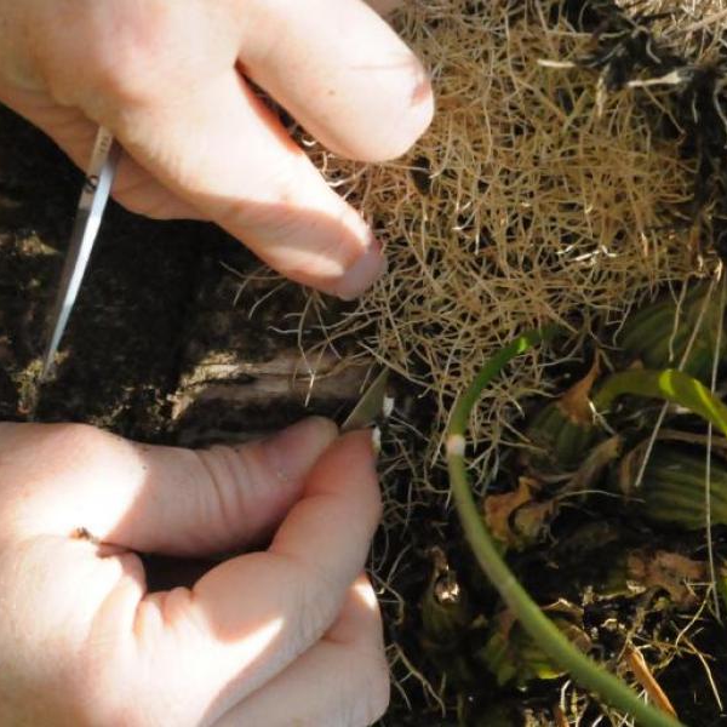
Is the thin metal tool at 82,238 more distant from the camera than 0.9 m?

no

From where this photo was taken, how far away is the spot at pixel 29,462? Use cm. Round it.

Around 48 cm.

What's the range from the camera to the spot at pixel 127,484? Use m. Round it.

Approximately 0.50 m.

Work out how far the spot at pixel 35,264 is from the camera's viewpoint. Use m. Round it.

Estimated at 0.50 m.

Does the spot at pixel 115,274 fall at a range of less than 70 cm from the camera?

yes

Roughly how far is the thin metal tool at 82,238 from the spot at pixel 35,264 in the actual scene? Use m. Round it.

~0.03 m

